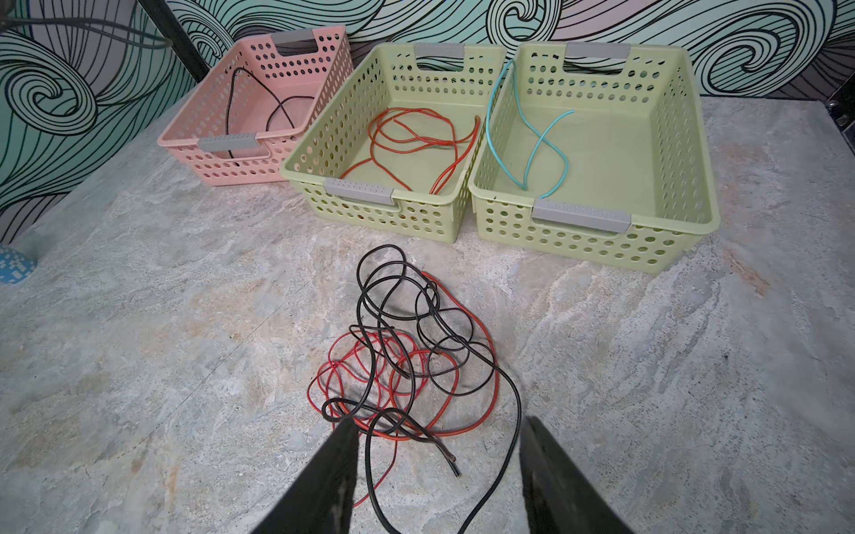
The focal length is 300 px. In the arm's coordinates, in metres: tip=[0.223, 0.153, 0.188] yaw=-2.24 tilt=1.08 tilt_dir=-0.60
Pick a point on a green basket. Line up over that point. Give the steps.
Green basket: at (363, 199)
Spot straight below the gripper: (462, 465)
Gap right in the picture ~ -0.089 m
Gap up in the picture ~ 0.219 m
Picture right, in the arm's axes = (cos(yaw), sin(yaw)) = (cos(-2.24), sin(-2.24)) = (-0.620, -0.784)
Picture up, in the arm's axes = (-sin(yaw), cos(yaw)) = (0.784, -0.620)
Move = gap right * picture right + gap up * picture up = -0.089 * (-0.620, -0.784) + 0.219 * (0.784, -0.620) = (0.227, -0.066) m
New position = tip + move = (0.223, 0.153) + (0.227, -0.066) = (0.450, 0.087) m
Length of the move = sqrt(0.227**2 + (-0.066)**2) = 0.236 m
Already lined up (within 0.02 m)? 0.236 >= 0.02, so no
